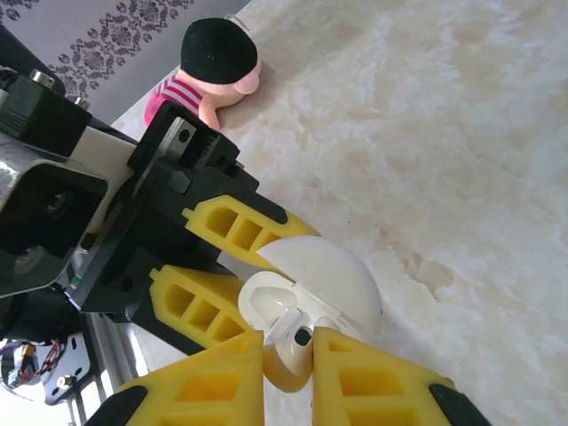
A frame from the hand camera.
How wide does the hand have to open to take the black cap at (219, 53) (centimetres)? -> 9.4
